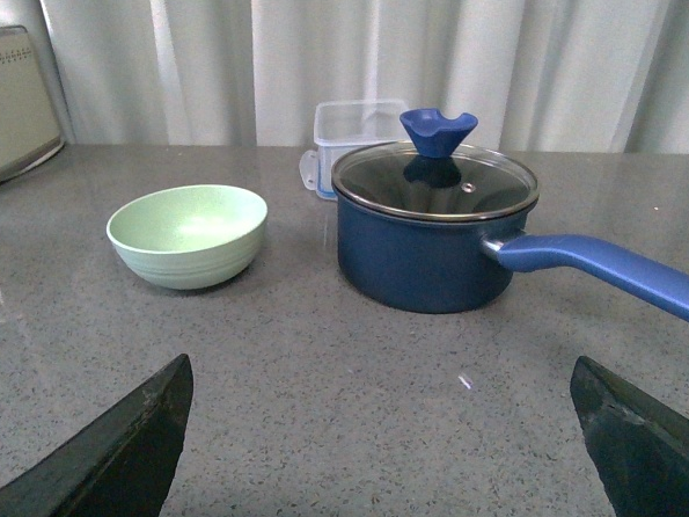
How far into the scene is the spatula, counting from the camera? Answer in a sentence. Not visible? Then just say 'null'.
null

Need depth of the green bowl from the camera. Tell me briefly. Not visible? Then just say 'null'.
45.2 centimeters from the camera.

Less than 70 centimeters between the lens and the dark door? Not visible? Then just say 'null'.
null

